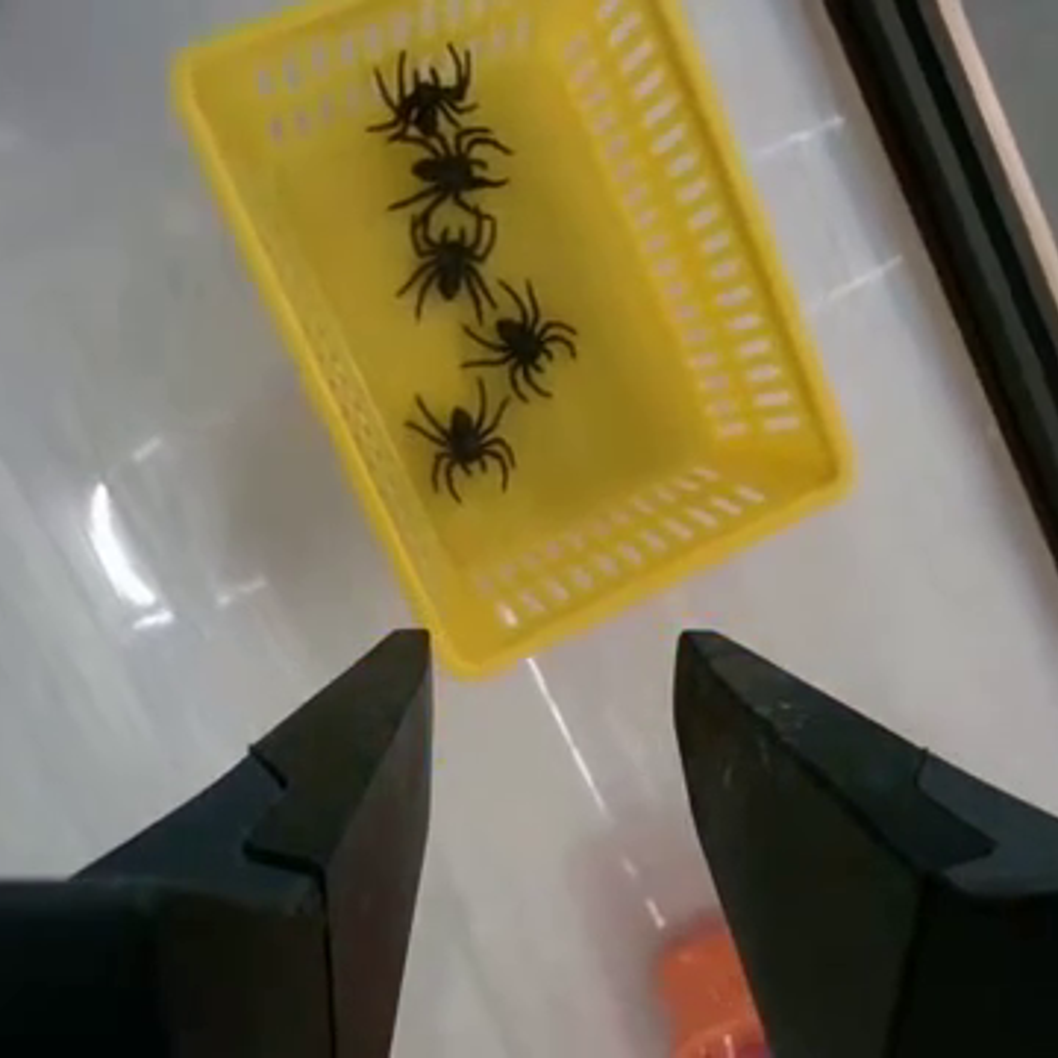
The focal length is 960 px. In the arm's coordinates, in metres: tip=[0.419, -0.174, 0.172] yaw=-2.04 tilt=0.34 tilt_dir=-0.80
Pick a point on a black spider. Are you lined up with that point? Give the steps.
Black spider: pixel (465, 439)
Going straight down, the gripper lands at: (461, 573)
Error right in the image ≈ 0.002 m
Error up in the image ≈ 0.037 m
Image right, in the arm's axes = (cos(yaw), sin(yaw)) = (cos(-2.04), sin(-2.04)) = (-0.452, -0.892)
Image up, in the arm's axes = (-sin(yaw), cos(yaw)) = (0.892, -0.452)
Move = error right × image right + error up × image up = 0.002 × (-0.452, -0.892) + 0.037 × (0.892, -0.452) = (0.032, -0.019) m
Goal = tip + move = (0.419, -0.174) + (0.032, -0.019) = (0.451, -0.193) m
Length of the move = √(0.032² + (-0.019)²) = 0.037 m
Lined up (within 0.02 m)? 0.037 ≥ 0.02, so no
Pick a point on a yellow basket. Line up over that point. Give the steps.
Yellow basket: pixel (680, 451)
Going straight down, the gripper lands at: (461, 573)
Error right in the image ≈ 0.064 m
Error up in the image ≈ 0.035 m
Image right, in the arm's axes = (cos(yaw), sin(yaw)) = (cos(-2.04), sin(-2.04)) = (-0.452, -0.892)
Image up, in the arm's axes = (-sin(yaw), cos(yaw)) = (0.892, -0.452)
Move = error right × image right + error up × image up = 0.064 × (-0.452, -0.892) + 0.035 × (0.892, -0.452) = (0.002, -0.073) m
Goal = tip + move = (0.419, -0.174) + (0.002, -0.073) = (0.421, -0.247) m
Length of the move = √(0.002² + (-0.073)²) = 0.073 m
Lined up before moving (within 0.02 m)? 0.073 ≥ 0.02, so no
